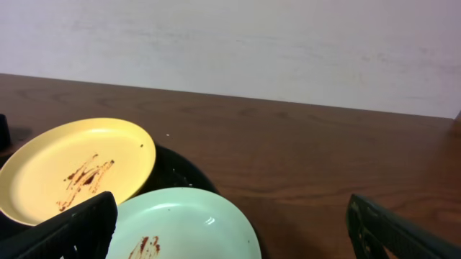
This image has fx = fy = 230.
Prompt: The blue plate @ column 187, row 223: nearer than 40 centimetres to the end effector's fingertips?
Response: Yes

Prompt: Tell me the along-axis distance from the gripper's tips to the yellow plate @ column 72, row 169.
Response: 19.0 centimetres

Prompt: left or right for the yellow plate @ column 72, row 169
Response: Left

